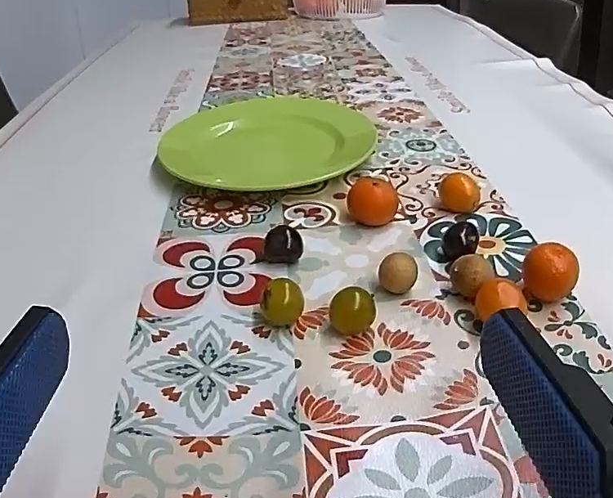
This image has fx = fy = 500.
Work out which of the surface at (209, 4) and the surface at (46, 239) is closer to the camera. surface at (46, 239)
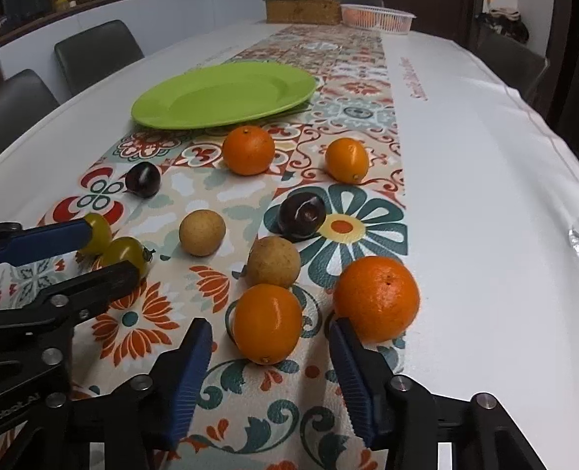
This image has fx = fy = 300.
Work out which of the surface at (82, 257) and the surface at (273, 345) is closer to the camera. surface at (273, 345)
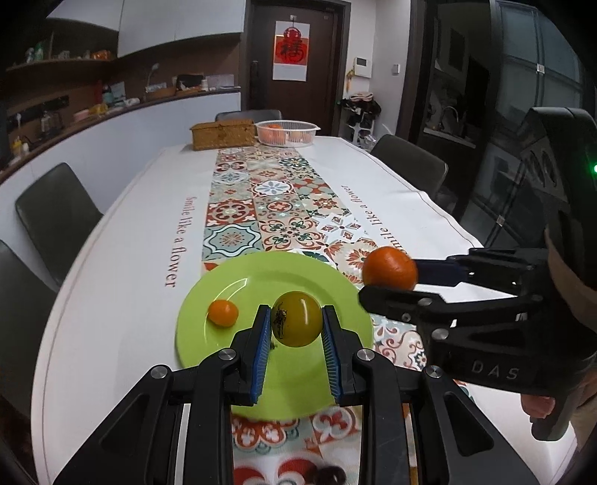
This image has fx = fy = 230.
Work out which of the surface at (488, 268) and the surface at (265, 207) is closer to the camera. surface at (488, 268)
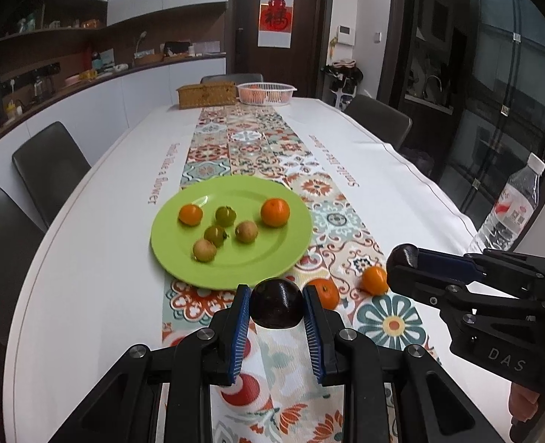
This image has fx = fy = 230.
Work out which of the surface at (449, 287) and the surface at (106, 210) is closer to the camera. surface at (449, 287)
